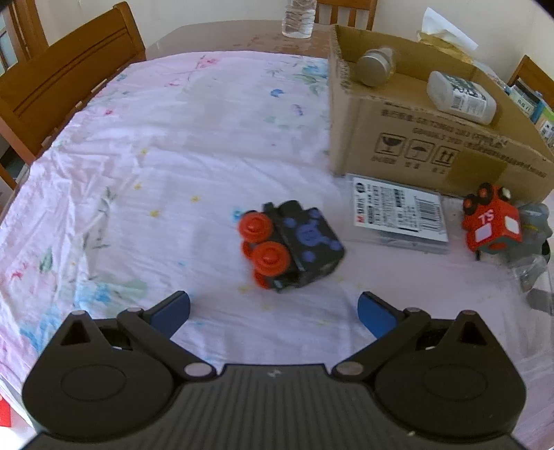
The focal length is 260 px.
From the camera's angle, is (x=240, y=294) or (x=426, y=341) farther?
(x=240, y=294)

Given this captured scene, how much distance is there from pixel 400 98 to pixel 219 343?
313mm

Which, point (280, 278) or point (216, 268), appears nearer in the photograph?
point (280, 278)

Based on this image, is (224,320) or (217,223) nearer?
(224,320)

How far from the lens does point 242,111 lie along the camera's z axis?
0.244 meters

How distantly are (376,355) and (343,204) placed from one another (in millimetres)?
135

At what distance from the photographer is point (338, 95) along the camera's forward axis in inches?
6.30

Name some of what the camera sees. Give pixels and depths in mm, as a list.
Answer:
- small jar (374,68): 232 mm
- red toy block (492,222): 135 mm
- white bottle (461,99): 214 mm
- desk (173,145): 215 mm
- flat labelled packet (398,213): 171 mm

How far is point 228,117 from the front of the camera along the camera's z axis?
23.8 cm

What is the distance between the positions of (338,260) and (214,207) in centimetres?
9.7

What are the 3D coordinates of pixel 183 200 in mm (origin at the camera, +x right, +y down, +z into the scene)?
(-68, -24, 186)

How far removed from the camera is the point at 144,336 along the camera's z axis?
0.074 meters

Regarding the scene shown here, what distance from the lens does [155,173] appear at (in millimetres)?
198

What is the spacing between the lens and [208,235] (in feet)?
0.565

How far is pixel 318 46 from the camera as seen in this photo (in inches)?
14.57

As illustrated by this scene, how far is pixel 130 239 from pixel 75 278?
56 millimetres

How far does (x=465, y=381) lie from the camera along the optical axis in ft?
0.148

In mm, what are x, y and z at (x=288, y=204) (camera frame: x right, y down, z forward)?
(8, -16, 150)
